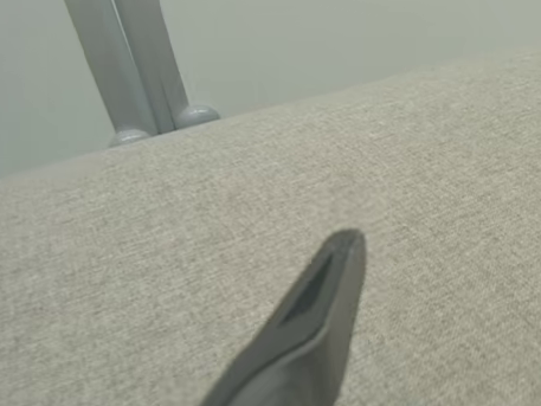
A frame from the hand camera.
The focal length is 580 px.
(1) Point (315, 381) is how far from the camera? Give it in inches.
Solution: 3.2
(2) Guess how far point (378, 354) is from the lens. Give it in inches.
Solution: 5.7
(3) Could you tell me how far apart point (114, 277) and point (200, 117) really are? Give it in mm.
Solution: 459
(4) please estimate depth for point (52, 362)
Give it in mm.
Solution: 167
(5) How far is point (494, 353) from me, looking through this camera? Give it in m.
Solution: 0.135
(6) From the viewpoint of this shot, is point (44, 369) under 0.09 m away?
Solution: No.
